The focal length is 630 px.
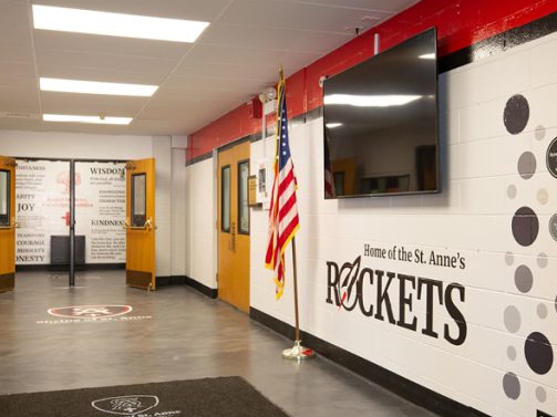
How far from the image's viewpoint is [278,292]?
18.4 ft

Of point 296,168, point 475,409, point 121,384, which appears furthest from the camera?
point 296,168

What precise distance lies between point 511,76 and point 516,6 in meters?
0.36

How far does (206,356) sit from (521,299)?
2.98 meters

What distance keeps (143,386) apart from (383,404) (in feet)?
5.46

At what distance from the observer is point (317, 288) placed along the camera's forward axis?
553 cm

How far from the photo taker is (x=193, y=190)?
34.0ft

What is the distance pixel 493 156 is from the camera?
11.0 feet

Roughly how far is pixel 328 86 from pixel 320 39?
392 millimetres

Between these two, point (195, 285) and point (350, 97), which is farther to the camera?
point (195, 285)

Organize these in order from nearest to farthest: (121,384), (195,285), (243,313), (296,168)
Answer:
(121,384) < (296,168) < (243,313) < (195,285)

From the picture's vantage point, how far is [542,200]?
301 centimetres

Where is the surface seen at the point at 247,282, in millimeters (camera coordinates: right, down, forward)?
(-372, 903, 7684)

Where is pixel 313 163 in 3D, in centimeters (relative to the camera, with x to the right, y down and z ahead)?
(32, -40, 559)

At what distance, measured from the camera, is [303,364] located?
202 inches

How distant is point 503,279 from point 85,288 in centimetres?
810

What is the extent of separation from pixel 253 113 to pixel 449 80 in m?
3.66

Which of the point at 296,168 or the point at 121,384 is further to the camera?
the point at 296,168

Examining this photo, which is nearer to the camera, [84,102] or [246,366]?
[246,366]

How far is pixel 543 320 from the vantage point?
9.86 ft

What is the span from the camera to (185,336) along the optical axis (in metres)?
6.22

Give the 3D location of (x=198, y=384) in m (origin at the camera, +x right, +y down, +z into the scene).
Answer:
(-0.56, 1.25, 4.48)

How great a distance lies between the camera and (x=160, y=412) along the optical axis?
385 centimetres
